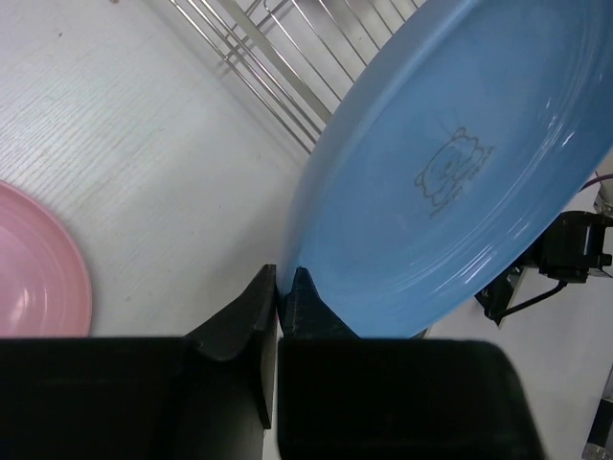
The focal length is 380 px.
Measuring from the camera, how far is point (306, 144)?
1.338 feet

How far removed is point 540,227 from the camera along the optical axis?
0.219 metres

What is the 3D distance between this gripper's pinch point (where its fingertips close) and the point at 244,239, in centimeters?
22.9

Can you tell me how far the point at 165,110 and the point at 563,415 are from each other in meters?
0.818

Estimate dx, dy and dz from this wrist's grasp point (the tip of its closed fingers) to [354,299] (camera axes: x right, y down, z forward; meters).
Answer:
(0.034, 0.017, 0.044)

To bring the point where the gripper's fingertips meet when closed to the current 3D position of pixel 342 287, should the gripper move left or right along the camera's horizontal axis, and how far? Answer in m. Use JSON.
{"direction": "right", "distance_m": 0.026}

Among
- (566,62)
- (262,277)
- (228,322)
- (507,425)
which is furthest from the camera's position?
(566,62)

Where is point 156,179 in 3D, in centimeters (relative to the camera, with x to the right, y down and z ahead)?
(-12.7, -4.8, 33.3)

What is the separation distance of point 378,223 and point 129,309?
24.8cm

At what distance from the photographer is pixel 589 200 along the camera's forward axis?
0.711 meters

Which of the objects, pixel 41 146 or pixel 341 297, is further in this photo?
pixel 41 146

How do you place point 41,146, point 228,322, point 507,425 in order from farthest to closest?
point 41,146, point 228,322, point 507,425

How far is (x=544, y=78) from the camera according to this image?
16.2 centimetres

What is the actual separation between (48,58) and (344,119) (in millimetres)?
304

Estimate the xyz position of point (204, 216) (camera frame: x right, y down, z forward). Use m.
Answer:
(-0.089, -0.016, 0.354)

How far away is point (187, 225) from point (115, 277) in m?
0.075

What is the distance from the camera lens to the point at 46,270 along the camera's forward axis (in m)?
0.290

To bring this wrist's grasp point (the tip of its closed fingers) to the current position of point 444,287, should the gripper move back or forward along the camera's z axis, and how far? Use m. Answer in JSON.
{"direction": "forward", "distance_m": 0.074}

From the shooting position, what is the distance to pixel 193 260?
1.146 feet

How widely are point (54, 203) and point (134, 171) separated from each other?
2.62 inches

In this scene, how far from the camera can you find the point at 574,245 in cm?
45.5

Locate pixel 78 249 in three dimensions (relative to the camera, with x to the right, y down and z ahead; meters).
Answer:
(-0.177, 0.013, 0.298)

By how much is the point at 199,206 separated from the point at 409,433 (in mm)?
342

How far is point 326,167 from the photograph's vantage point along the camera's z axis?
99mm

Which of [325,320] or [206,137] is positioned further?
[206,137]

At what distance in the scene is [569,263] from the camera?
1.492ft

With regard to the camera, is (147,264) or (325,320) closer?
(325,320)
